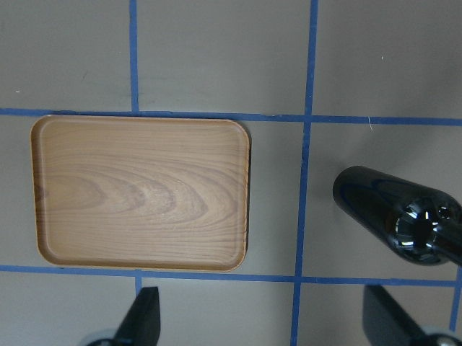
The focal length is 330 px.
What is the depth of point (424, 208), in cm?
28.9
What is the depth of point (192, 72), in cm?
46.3
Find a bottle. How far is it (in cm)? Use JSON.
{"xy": [413, 216], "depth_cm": 29.0}
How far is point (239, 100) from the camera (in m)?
0.467
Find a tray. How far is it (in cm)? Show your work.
Location: (135, 192)
Edge pixels: (34, 189), (246, 195)
Apparent size = √((246 - 34)² + (195 - 189)²) = 212 px
Real size ≈ 31.1 cm
Distance = focal length × real size / apparent size = 330 × 31.1 / 212 = 48.4 cm
